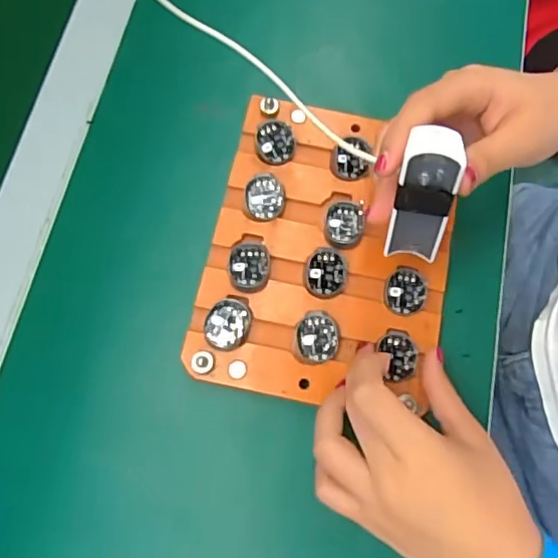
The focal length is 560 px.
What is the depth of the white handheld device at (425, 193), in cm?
28.0
